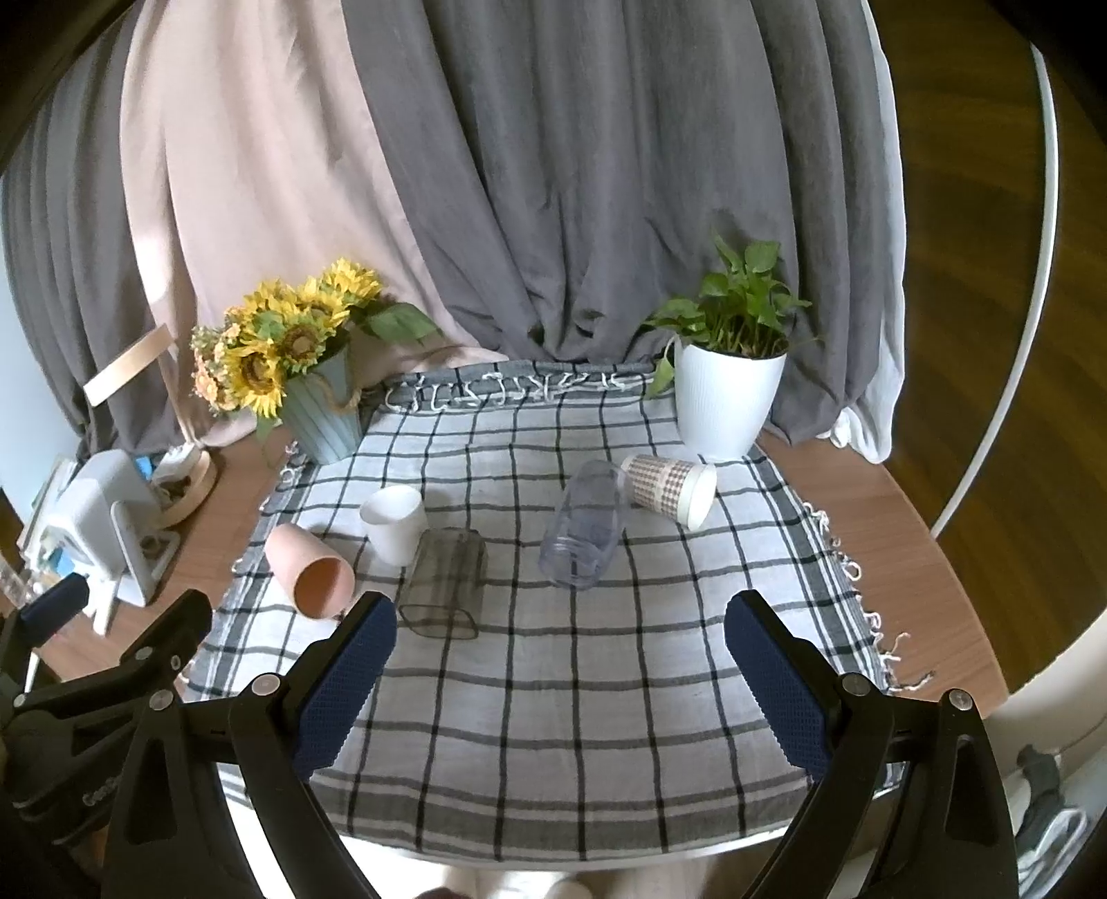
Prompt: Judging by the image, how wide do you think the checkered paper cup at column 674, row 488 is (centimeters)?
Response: 5.8 cm

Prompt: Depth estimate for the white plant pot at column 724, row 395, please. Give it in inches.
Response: 18.0 in

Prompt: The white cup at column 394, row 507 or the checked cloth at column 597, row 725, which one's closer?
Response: the checked cloth

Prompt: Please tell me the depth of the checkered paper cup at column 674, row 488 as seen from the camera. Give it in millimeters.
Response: 417 mm

